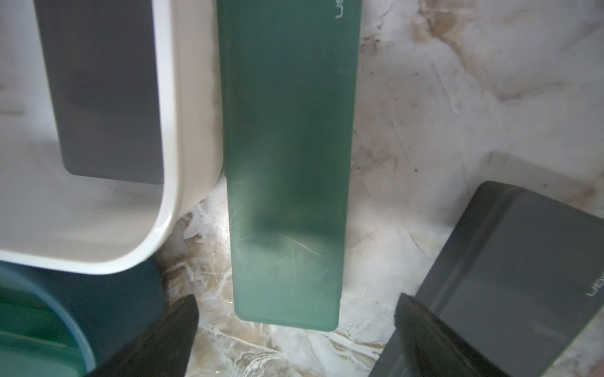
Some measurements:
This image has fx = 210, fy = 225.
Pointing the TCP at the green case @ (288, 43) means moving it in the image up.
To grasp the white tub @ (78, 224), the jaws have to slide left.
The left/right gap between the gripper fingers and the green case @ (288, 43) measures 6 mm to the left.
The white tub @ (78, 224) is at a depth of 122 mm.
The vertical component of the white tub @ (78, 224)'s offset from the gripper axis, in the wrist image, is 16 mm up.
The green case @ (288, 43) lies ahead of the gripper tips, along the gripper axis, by 55 mm.
